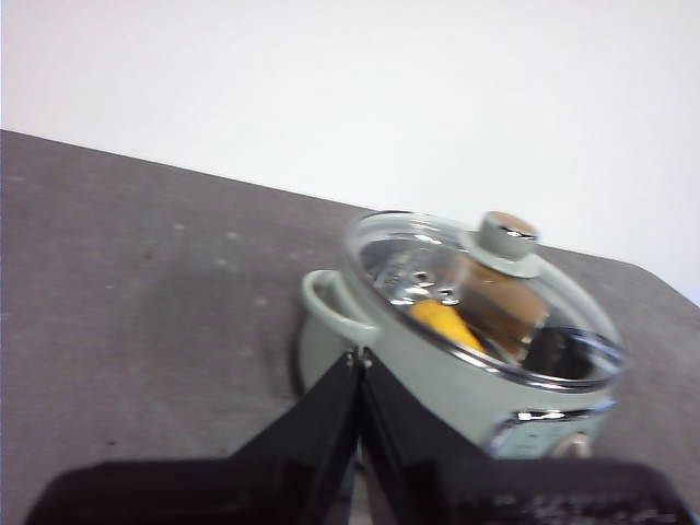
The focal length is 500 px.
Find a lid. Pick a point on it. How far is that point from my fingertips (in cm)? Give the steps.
Where the fingertips would meet: at (357, 363), depth ~ 13.3 cm
Lid: at (545, 333), depth ~ 47.1 cm
Ahead = object depth - fingertip depth = 47.1 - 13.3 = 33.8 cm
Right of the fingertips ~ 17.7 cm
Down from the fingertips ~ 3.9 cm
Straight-line distance = sqrt(ahead**2 + right**2 + down**2) = sqrt(33.8**2 + 17.7**2 + 3.9**2) = 38.4 cm
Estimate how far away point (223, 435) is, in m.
0.366
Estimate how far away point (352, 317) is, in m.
0.346
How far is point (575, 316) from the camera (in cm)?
45.1
